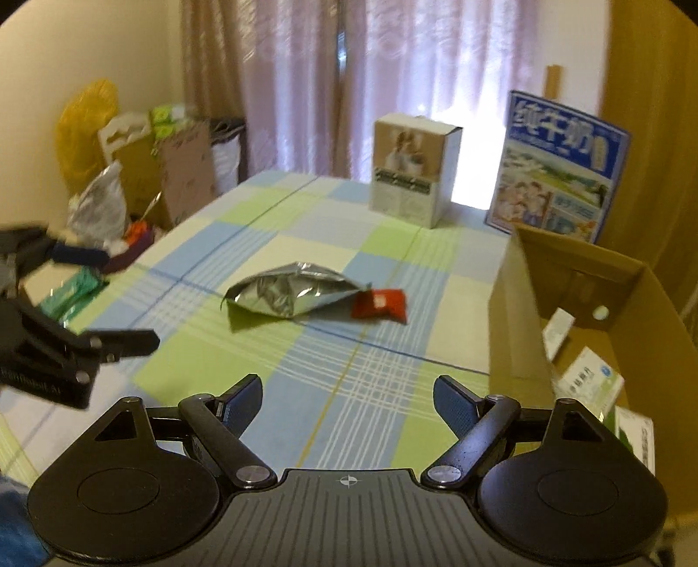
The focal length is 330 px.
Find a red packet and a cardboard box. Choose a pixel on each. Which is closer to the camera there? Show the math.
Red packet: at (374, 302), depth ≈ 37.8 cm
Cardboard box: at (178, 170), depth ≈ 104.7 cm
Depths: 37.8 < 104.7
Closer to the camera: red packet
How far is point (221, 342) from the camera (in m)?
0.35
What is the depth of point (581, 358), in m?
0.30
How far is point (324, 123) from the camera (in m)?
1.33
